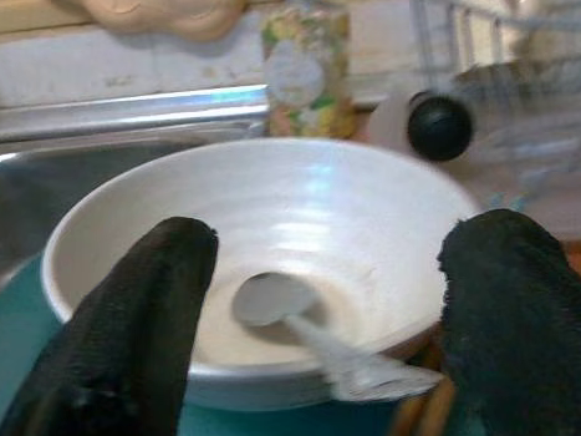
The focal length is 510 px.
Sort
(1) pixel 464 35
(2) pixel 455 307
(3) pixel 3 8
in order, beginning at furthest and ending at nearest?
(3) pixel 3 8 > (1) pixel 464 35 > (2) pixel 455 307

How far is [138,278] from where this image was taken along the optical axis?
2.98 inches

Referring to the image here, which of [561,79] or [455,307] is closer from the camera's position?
[455,307]

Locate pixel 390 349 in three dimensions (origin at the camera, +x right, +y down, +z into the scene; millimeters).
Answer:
(28, 37, 142)

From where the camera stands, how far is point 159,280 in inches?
3.04

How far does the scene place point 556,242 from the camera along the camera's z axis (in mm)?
87

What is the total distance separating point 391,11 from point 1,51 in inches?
18.14

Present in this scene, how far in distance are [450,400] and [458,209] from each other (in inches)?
2.92

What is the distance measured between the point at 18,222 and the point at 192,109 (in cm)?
23.2

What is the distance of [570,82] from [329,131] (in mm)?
231

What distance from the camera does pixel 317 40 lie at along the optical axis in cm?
41.6

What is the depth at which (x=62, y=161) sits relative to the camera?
533mm

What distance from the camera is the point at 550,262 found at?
78mm

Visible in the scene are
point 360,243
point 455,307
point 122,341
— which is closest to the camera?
point 122,341

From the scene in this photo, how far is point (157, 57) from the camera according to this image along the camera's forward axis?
0.570m

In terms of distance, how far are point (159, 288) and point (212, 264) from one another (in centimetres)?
2.9

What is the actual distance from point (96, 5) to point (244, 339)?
0.466 metres

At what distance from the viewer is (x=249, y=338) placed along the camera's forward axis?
0.223 metres

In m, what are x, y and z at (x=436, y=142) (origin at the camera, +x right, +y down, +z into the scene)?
(0.098, -0.051, 0.334)

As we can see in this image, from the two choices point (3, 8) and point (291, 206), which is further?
point (3, 8)

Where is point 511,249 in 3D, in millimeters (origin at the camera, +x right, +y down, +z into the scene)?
(36, 5, 82)

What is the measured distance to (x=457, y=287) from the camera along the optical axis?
91mm

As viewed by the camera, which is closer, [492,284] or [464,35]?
[492,284]
